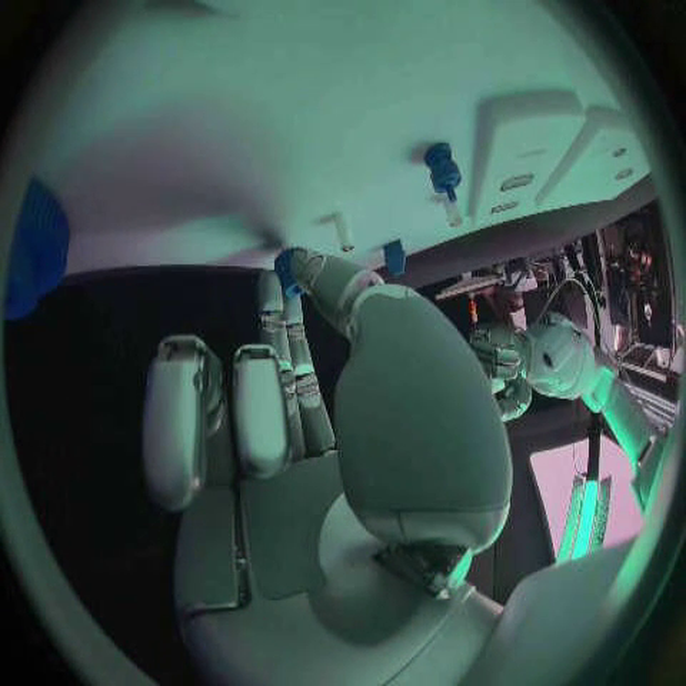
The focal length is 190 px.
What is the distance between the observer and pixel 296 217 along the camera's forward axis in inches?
3.87

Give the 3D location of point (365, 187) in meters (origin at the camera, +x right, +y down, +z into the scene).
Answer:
(0.014, -0.064, 0.087)

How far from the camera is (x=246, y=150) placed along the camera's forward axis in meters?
0.048

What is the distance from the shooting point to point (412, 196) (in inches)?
3.97

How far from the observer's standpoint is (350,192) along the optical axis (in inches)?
3.48

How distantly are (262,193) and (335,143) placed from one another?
1.41 inches

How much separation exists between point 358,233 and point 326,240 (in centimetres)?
2.4

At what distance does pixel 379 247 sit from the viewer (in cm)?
17.7

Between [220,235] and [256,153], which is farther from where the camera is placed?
[220,235]

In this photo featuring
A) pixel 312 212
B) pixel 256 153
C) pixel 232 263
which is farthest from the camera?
pixel 232 263

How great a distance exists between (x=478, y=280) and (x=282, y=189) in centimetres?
149.1

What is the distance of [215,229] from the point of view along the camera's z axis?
3.17 inches

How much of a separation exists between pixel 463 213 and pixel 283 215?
144 mm

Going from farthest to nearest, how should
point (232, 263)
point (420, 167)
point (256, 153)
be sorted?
point (232, 263), point (420, 167), point (256, 153)

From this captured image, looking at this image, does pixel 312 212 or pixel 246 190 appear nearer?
pixel 246 190

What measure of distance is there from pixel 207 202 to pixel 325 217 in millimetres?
65

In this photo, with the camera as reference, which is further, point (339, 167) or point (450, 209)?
point (450, 209)

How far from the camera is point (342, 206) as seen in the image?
9.9 cm

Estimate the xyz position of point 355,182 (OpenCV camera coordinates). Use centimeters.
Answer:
(0.8, -6.2, 8.1)

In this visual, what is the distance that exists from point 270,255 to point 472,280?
1.474 metres

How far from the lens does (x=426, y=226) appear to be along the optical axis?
0.484 ft

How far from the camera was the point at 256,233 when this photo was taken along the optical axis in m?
0.100

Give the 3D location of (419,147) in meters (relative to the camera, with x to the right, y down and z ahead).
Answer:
(0.036, -0.068, 0.063)
